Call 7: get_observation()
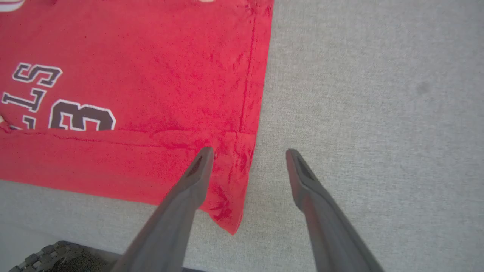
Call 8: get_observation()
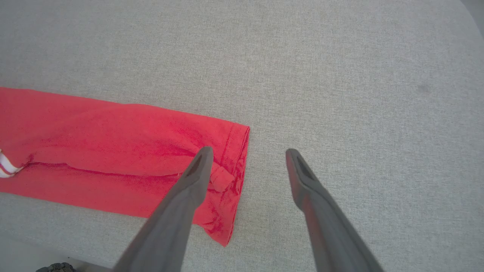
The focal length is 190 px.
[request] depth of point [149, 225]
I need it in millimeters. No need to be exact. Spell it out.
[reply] Sixty-one millimetres.
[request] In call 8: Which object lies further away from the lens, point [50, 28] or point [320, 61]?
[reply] Point [50, 28].
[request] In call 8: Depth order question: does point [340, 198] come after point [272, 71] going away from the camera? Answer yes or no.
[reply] No.
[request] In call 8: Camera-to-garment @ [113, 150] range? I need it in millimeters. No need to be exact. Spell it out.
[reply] Two hundred nine millimetres.
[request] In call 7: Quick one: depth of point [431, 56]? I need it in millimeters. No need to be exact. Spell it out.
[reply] One hundred seventy-six millimetres.
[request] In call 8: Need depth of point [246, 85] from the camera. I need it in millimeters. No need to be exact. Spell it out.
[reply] Two hundred thirty-four millimetres.
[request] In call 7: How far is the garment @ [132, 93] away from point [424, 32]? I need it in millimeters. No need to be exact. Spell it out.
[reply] Three hundred one millimetres.
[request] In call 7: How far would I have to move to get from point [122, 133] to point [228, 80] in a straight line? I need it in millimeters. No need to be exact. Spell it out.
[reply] One hundred sixteen millimetres.
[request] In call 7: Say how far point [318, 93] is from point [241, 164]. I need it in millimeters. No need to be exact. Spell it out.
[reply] Ninety-six millimetres.
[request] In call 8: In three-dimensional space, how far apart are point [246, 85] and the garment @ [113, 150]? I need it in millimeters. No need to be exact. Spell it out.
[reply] One hundred seventy-two millimetres.
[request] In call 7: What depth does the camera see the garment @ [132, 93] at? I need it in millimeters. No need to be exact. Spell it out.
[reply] One hundred eighty-eight millimetres.
